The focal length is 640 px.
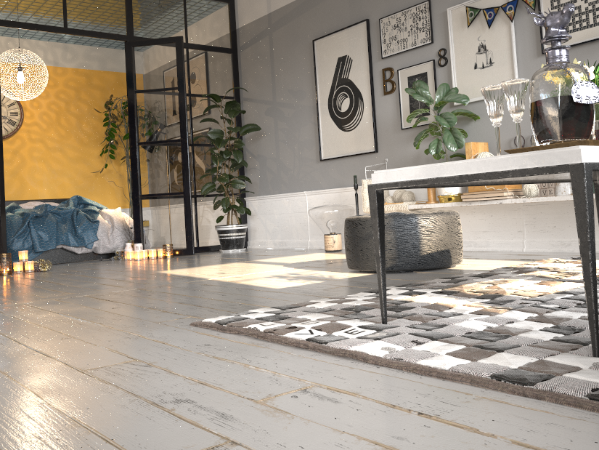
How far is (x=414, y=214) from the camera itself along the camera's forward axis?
3717 millimetres

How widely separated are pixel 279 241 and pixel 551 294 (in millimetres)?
4816

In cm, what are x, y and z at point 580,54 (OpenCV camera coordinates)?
(190, -115, 424)

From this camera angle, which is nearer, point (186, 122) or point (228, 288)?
point (228, 288)

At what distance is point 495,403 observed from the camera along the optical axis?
1.26m

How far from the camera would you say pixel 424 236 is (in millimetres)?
3692

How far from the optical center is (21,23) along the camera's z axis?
613 centimetres

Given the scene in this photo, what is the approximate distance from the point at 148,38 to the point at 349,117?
8.21ft

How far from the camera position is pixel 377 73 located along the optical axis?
5767 mm

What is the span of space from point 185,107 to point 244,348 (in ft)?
16.8

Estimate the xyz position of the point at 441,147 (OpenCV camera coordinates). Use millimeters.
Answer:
(1151, -622, 5145)

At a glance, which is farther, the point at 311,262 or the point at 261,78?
the point at 261,78

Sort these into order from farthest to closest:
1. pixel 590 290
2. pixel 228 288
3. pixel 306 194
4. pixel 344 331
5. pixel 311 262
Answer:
1. pixel 306 194
2. pixel 311 262
3. pixel 228 288
4. pixel 344 331
5. pixel 590 290

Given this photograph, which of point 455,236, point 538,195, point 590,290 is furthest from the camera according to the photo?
point 538,195

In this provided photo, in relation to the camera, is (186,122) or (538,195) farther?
(186,122)

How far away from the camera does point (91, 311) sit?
9.70 ft

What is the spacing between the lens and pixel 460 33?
4976 mm

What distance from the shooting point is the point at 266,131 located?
7.22 m

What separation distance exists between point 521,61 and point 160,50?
3.82 meters

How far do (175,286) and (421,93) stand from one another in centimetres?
232

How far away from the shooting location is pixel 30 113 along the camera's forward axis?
8727mm

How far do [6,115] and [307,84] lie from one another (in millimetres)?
4409

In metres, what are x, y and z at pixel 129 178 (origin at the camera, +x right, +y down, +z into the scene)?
(-2.42, -0.66, 9.16)
